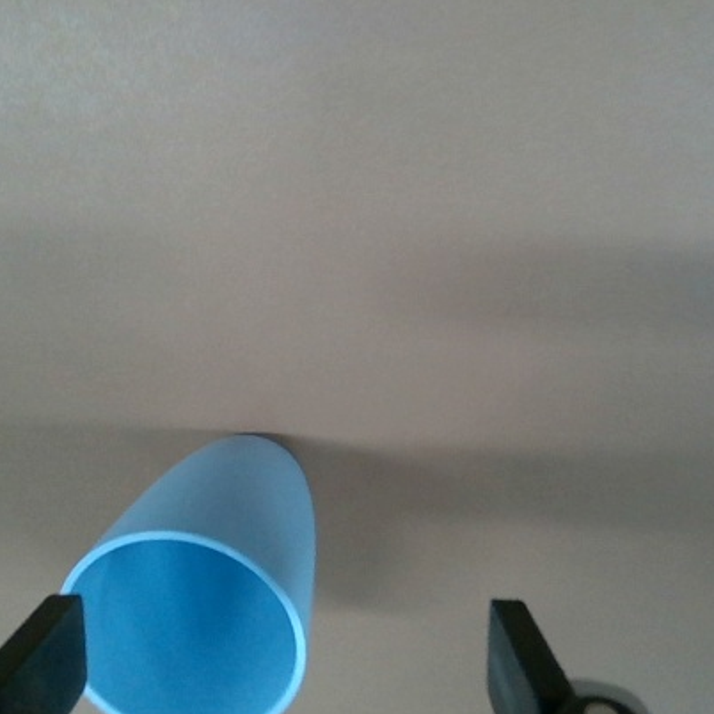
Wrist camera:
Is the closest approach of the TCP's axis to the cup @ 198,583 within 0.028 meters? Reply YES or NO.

NO

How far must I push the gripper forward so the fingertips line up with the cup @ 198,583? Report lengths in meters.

0.107

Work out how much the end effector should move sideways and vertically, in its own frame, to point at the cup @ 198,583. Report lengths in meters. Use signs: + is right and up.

[-0.044, -0.040]

